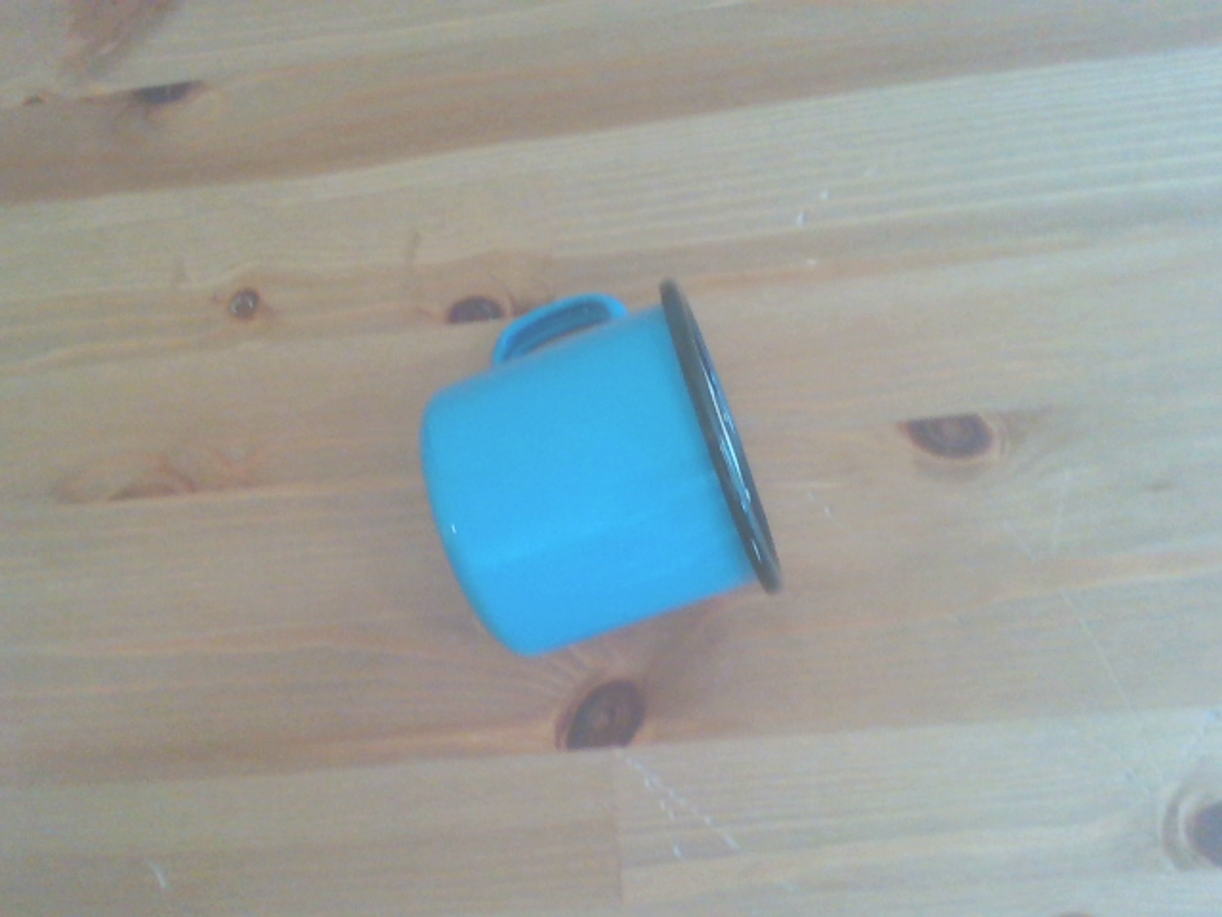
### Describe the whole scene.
A bright blue mug with a dark rim lies on its side on a light wooden surface. Its handle points toward the top of the photo and its opening faces right. Nothing else is on the surface.

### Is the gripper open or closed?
No gripper is visible.

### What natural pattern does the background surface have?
Wood grain with dark knots

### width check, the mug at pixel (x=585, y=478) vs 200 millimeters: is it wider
No.

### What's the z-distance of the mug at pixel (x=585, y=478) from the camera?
Around 291 millimeters.

